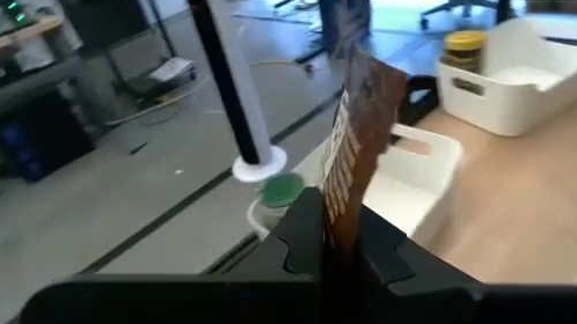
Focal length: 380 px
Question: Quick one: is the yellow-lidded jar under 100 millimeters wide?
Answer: Yep

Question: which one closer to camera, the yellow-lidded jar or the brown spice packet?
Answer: brown spice packet

